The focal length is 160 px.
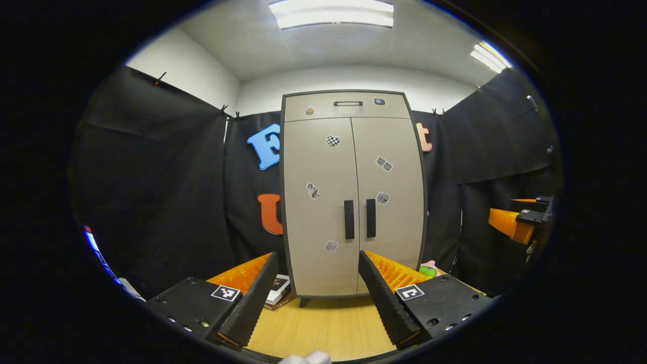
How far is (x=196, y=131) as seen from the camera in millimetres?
715

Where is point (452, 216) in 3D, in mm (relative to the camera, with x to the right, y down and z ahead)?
(795, 221, 730)

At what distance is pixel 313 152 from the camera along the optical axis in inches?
20.66

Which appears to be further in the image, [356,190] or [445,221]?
[445,221]

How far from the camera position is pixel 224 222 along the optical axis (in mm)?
874

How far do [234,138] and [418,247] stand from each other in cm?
126.8

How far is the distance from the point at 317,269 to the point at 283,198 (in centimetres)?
31.3

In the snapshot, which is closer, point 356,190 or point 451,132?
point 356,190

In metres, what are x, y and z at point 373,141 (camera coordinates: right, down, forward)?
(0.181, -0.169, 0.526)

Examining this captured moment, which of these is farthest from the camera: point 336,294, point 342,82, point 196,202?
point 342,82

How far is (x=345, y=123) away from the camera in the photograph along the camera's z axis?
529 mm

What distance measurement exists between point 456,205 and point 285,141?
1015 millimetres

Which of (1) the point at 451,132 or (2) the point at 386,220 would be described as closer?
(2) the point at 386,220

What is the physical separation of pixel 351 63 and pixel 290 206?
191.3 cm

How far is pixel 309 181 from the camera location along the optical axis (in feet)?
1.70

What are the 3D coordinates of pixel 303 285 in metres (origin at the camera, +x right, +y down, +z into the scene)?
(-0.071, 0.444, 0.509)

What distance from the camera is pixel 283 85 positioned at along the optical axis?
1424mm

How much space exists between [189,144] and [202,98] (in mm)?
802

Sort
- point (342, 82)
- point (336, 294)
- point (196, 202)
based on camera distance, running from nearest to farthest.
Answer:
point (336, 294) → point (196, 202) → point (342, 82)

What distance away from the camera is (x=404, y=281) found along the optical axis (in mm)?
84

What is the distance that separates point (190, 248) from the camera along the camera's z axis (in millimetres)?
596

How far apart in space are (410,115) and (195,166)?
1114mm

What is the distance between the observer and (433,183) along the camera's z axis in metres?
0.80
